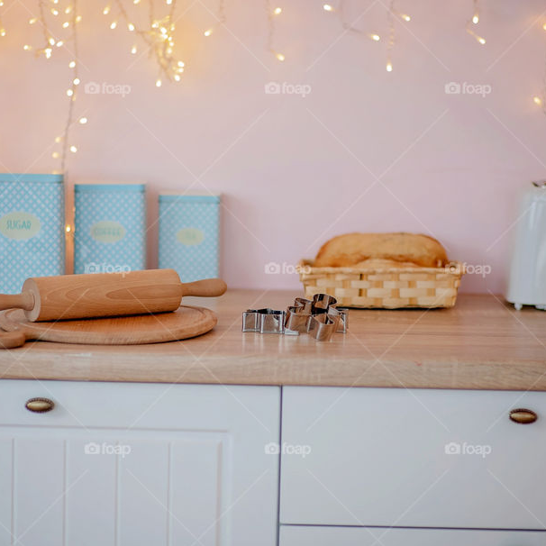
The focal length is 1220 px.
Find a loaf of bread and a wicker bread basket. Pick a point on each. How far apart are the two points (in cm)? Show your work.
Loaf of bread: at (381, 250), depth ~ 214.3 cm
Wicker bread basket: at (384, 286), depth ~ 200.9 cm
Offset in the image plane ~ 6.2 cm
Depth offset = 214.3 - 200.9 = 13.4 cm
Total distance = sqrt(offset in the image plane**2 + depth offset**2) = sqrt(6.2**2 + 13.4**2) = 14.8 cm
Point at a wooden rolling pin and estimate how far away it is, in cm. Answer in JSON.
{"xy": [100, 295], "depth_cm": 183.3}
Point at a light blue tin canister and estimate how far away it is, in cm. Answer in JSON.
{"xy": [18, 230], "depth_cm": 208.1}
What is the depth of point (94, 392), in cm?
170.1
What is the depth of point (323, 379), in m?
1.686
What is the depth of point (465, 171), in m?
2.209
